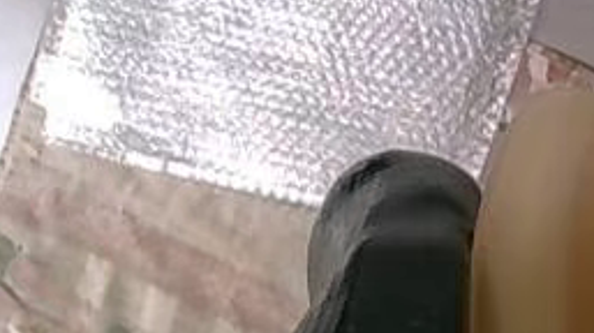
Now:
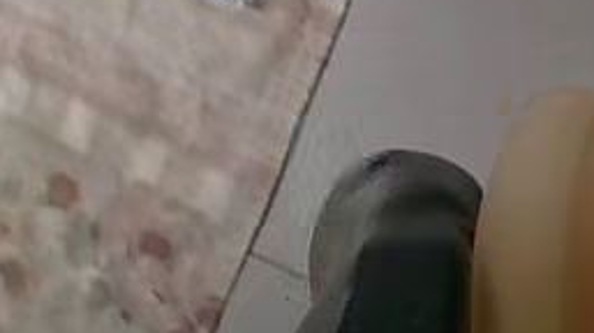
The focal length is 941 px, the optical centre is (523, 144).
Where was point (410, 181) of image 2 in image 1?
on the gripper
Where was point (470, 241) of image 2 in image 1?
on the gripper
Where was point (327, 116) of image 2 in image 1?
out of view
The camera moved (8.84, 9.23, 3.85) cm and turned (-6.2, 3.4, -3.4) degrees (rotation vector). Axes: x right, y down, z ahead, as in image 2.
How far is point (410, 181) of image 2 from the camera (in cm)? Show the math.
In image 1: it moves with the camera, so can't triangulate
Estimated depth ~ 8.8 cm
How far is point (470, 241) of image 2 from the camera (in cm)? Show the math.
In image 1: it moves with the camera, so can't triangulate
Estimated depth ~ 8.2 cm
